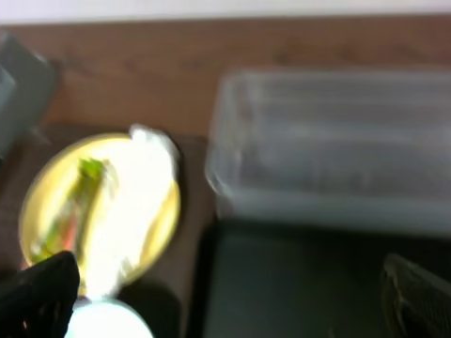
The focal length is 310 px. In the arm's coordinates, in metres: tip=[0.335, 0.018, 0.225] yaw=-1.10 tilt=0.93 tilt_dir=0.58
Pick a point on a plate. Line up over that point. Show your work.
Plate: at (96, 216)
Where the gripper would land: (256, 314)
Error right in the picture ≈ -0.180 m
Error up in the picture ≈ 0.101 m
Picture right, in the arm's axes = (cos(yaw), sin(yaw)) = (cos(-1.10), sin(-1.10)) = (0.454, -0.891)
Picture up, in the arm's axes = (-sin(yaw), cos(yaw)) = (0.891, 0.454)
Move = error right × picture right + error up × picture up = -0.180 × (0.454, -0.891) + 0.101 × (0.891, 0.454) = (0.008, 0.206) m
New position = tip + move = (0.335, 0.018) + (0.008, 0.206) = (0.343, 0.224) m
Length of the move = √(0.008² + 0.206²) = 0.206 m
Lined up before moving (within 0.02 m)? 0.206 ≥ 0.02, so no
